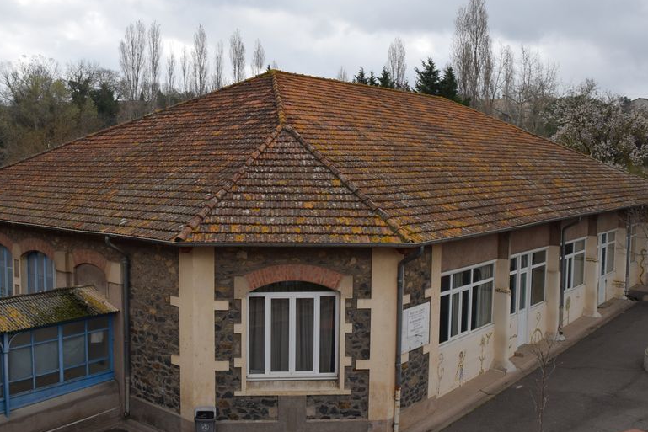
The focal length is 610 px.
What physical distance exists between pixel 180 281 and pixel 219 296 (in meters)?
0.69

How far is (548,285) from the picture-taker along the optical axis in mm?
16039

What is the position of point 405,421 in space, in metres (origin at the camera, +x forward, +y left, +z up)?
(10.72, -1.40, -3.55)

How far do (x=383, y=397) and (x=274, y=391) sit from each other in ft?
5.98

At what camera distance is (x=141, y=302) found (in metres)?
10.6

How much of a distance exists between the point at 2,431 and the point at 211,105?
8.64 m

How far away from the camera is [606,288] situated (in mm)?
20604

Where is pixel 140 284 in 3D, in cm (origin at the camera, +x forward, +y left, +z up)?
(1059, 325, -121)

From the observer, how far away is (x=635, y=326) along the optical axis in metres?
17.9

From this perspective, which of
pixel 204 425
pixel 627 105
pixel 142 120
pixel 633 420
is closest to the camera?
pixel 204 425

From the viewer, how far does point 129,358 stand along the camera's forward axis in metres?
10.9

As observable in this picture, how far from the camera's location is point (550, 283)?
52.5 feet

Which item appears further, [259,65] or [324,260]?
[259,65]

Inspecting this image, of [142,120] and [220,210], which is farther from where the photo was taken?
[142,120]

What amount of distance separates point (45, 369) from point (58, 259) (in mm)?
2528

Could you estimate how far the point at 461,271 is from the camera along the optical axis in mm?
12327

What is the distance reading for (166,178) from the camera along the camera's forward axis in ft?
38.3

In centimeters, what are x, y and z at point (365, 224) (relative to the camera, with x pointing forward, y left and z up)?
(987, -66, -13)

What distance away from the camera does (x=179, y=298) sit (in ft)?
32.4

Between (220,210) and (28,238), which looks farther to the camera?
(28,238)

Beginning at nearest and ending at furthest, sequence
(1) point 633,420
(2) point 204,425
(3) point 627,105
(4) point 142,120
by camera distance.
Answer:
1. (2) point 204,425
2. (1) point 633,420
3. (4) point 142,120
4. (3) point 627,105

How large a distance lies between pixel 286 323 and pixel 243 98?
21.5 feet

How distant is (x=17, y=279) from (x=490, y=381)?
1071 cm
